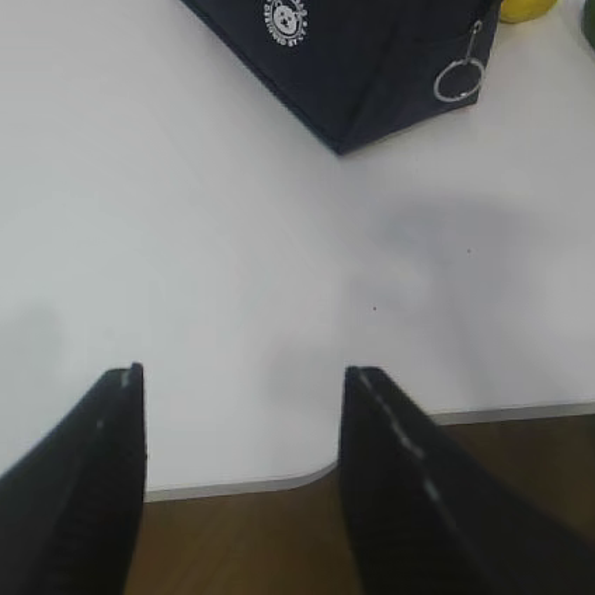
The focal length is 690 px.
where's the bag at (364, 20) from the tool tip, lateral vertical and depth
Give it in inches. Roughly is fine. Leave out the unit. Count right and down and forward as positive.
(+3, -2, +11)
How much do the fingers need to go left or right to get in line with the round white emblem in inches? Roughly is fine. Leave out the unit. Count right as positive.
+1
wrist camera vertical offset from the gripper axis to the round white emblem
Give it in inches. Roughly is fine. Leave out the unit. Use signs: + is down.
-2
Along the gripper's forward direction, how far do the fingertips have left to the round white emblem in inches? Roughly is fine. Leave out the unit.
12
